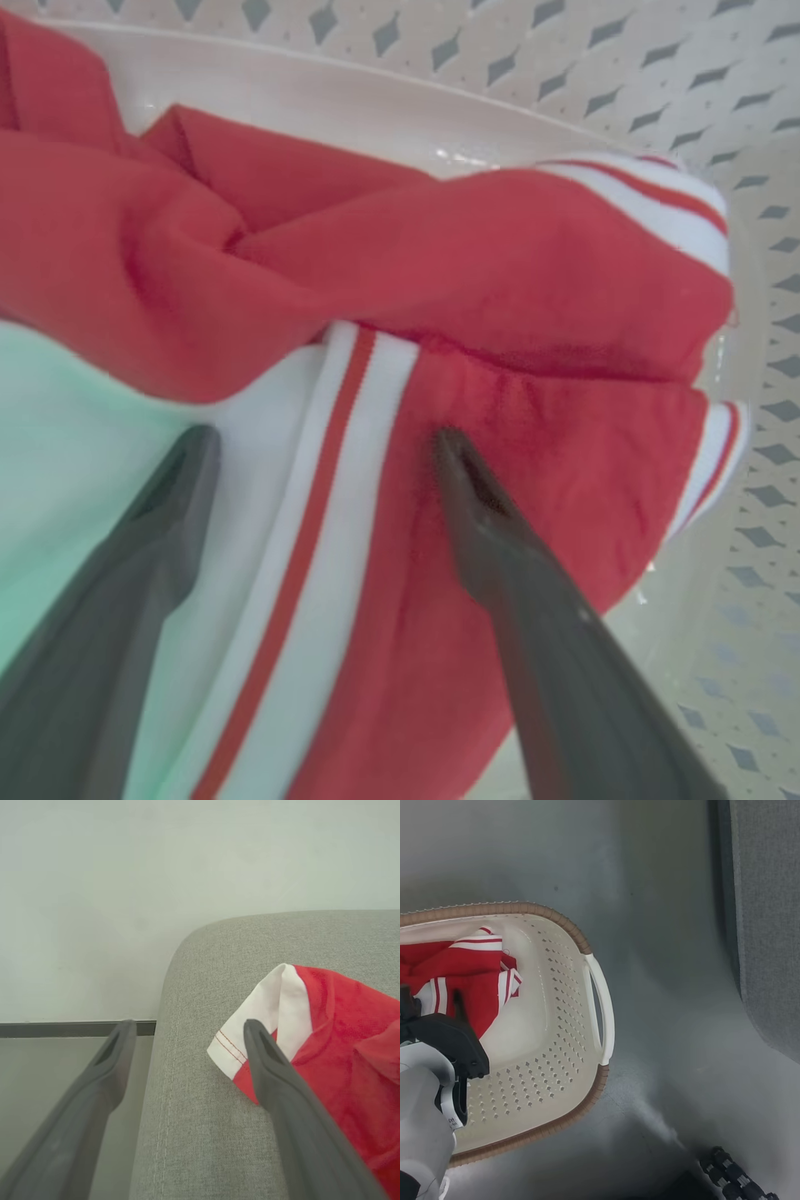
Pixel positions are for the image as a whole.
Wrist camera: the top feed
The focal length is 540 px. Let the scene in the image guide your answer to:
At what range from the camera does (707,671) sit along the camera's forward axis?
0.159 meters

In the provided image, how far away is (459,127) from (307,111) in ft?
0.123

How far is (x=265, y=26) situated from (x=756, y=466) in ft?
0.538

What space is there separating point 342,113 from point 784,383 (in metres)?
0.132

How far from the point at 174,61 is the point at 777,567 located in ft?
0.636

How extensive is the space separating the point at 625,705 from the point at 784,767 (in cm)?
11.7

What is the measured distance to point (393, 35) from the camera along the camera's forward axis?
11.2 centimetres

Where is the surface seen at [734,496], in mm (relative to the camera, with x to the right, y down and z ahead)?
(94, 27, 161)

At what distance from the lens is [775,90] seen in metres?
0.121

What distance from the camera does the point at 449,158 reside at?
0.140m

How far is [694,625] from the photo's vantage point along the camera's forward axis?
165 mm

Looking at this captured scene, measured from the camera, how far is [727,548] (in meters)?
0.161

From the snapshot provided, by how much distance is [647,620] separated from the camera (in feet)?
0.567

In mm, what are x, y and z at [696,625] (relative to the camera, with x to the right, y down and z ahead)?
(87, 66, 164)

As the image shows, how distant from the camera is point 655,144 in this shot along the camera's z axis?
144mm

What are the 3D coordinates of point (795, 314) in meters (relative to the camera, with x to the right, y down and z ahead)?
(0.100, -0.022, 0.148)

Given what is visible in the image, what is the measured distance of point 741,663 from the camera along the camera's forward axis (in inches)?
6.02

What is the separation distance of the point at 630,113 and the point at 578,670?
12.5cm
